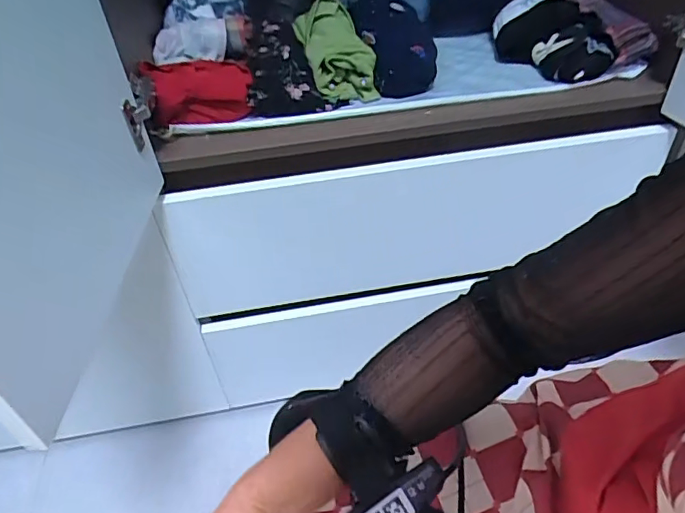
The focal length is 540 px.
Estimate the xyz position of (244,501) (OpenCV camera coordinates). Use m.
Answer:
(-0.060, 0.151, 0.333)

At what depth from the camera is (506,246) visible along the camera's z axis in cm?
89.2

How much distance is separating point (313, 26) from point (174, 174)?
322mm

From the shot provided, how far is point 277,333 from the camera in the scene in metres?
0.939

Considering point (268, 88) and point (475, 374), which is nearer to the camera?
point (475, 374)

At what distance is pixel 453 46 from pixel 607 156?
32.0cm

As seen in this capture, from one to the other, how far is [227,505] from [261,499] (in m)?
0.021

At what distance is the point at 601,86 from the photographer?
2.486 feet

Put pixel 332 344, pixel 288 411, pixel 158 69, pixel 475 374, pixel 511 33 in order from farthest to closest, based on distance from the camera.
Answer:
pixel 332 344, pixel 511 33, pixel 158 69, pixel 288 411, pixel 475 374

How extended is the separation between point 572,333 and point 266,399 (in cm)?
83.5

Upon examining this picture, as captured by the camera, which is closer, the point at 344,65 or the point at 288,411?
the point at 288,411

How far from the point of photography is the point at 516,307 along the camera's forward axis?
32.1 cm

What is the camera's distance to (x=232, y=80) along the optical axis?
0.745 metres

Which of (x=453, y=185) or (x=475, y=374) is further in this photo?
(x=453, y=185)

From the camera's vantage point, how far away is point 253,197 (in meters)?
0.742

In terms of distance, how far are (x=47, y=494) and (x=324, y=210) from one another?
0.702m

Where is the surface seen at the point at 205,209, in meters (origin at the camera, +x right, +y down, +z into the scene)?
(-0.191, -0.066, 0.750)

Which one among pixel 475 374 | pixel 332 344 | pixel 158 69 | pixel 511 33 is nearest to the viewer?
pixel 475 374

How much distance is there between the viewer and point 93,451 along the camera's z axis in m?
0.995

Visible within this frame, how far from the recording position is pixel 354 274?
2.894 feet

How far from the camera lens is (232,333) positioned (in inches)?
36.25

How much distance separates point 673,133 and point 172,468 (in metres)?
1.014

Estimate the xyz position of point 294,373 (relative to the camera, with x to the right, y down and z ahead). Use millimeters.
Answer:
(-89, 218, 1002)
